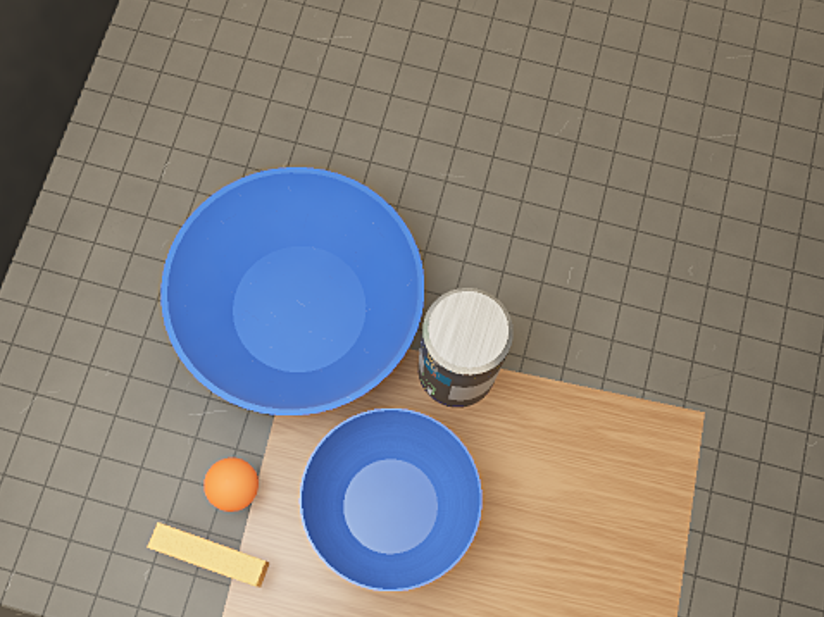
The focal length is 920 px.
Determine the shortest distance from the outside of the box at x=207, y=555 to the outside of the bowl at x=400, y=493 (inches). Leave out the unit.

1.7

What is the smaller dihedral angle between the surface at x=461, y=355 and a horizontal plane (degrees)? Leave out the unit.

1

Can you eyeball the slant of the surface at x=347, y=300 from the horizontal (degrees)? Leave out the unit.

0

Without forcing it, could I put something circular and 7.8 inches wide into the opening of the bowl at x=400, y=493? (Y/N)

N

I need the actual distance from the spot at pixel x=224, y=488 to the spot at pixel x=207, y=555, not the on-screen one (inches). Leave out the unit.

2.1

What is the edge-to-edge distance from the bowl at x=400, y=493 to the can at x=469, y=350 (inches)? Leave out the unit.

1.0

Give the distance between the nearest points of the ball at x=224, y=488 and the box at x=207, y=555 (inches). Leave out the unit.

1.0

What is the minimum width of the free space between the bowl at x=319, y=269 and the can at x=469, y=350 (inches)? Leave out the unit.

0.3

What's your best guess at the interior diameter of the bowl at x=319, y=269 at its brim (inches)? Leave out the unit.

7.9

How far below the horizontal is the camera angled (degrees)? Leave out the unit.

72

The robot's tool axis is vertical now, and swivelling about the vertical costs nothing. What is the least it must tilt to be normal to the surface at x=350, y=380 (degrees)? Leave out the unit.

52

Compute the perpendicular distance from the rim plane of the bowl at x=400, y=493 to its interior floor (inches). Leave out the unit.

2.3

